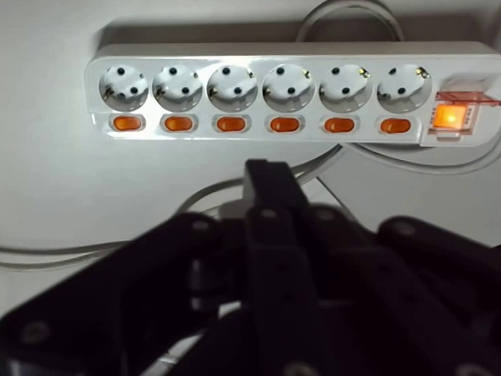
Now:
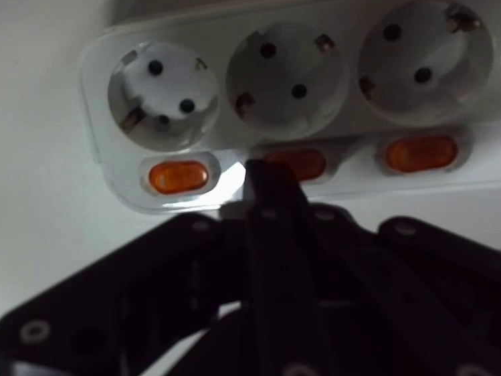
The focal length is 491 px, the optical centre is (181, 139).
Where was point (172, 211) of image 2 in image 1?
[124, 138]
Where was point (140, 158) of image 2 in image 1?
[109, 113]
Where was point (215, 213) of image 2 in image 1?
[142, 141]
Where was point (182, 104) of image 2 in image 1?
[132, 89]
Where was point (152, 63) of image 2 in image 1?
[119, 69]
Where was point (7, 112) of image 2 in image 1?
[39, 79]
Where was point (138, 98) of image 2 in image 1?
[110, 84]
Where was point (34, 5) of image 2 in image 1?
[60, 28]
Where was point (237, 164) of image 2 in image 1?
[154, 120]
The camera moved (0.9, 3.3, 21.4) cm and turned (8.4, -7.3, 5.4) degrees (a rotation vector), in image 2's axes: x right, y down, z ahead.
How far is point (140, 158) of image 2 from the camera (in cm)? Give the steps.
Same point in image 1: (109, 113)
Lens distortion: small
Without the rotation = (109, 113) rotated by (-8.4, 7.3, -5.4) degrees = (173, 189)
Shift in x = 173 - 140 = 33 px
Pixels from centre = 173 - 181 = -8 px
Depth = (focal length * move right - pixels from centre * move ahead) / shift = (491 * 0.9 - (-8) * 21.4) / 33 = (441.9 - (-171.2)) / 33 = 613.1 / 33 = 18.6 cm
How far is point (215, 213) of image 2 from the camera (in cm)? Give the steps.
Same point in image 1: (142, 141)
Lens distortion: small
Without the rotation = (142, 141) rotated by (-8.4, 7.3, -5.4) degrees = (208, 214)
Shift in x = 208 - 215 = -7 px, too small to triangulate
Depth by eye ~ 19.6 cm
